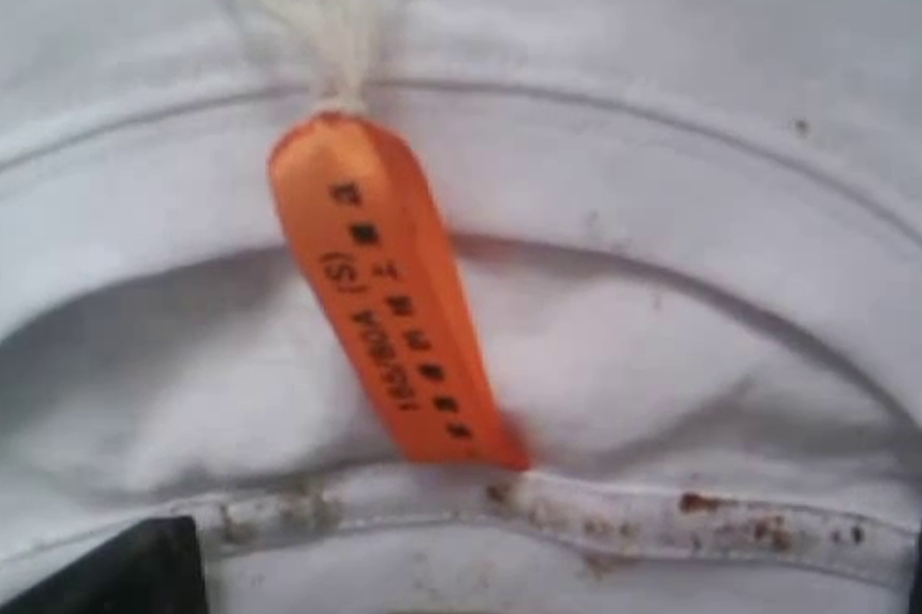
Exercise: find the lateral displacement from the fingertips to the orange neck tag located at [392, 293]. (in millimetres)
Left 21 mm.
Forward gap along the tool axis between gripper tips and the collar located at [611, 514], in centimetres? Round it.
1 cm.
